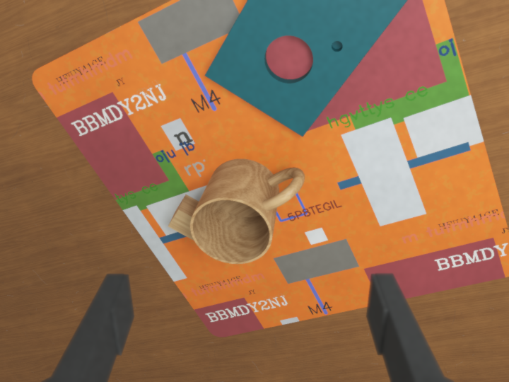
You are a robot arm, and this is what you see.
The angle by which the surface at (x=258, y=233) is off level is 88°.
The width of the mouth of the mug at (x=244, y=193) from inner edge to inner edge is 6.8 centimeters.
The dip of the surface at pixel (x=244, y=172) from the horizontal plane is 88°.
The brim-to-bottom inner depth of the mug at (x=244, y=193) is 6.7 centimeters.
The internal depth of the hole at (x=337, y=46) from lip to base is 0.7 centimeters.
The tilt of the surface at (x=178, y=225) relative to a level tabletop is 0°.
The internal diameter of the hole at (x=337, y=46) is 0.9 centimeters.
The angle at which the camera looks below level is 55°.
